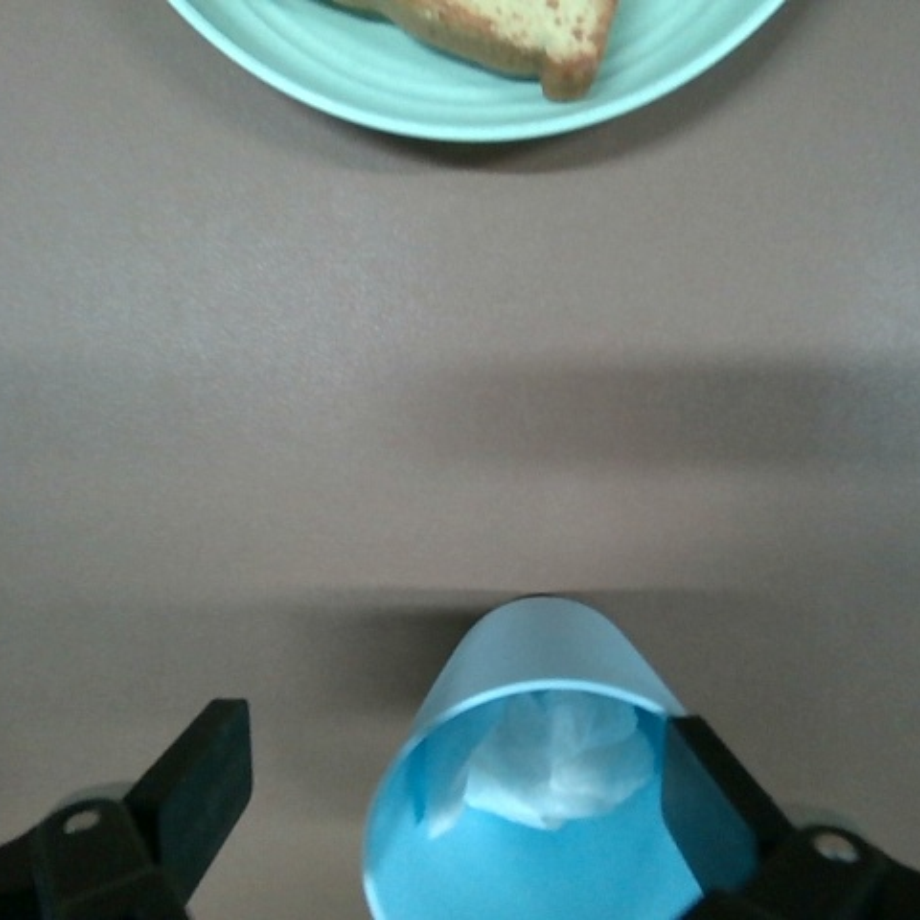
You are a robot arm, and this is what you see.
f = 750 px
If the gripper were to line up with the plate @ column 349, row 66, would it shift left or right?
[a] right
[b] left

b

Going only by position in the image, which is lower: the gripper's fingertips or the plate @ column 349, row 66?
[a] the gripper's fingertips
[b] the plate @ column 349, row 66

a

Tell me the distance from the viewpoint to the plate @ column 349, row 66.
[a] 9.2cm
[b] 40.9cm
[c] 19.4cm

c

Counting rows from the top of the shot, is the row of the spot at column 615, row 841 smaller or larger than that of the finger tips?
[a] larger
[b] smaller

a

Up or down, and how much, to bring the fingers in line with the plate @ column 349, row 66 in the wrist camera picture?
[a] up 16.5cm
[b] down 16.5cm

a

